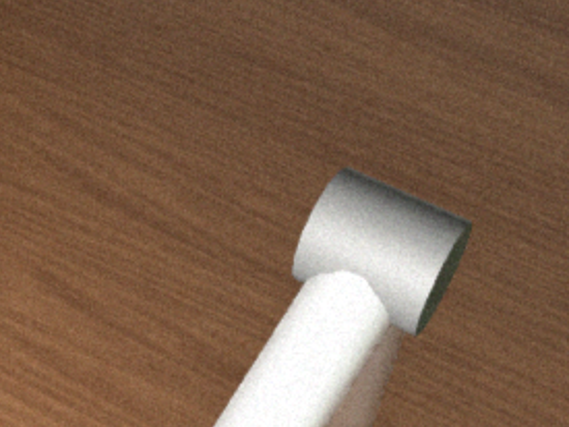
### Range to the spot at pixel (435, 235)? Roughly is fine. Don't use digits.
three feet

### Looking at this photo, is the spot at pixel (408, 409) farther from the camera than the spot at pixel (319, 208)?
yes

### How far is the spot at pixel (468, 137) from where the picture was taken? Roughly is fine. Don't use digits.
six feet

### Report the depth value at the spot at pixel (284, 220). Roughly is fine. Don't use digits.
five feet

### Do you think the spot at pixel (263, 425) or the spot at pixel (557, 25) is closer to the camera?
the spot at pixel (263, 425)

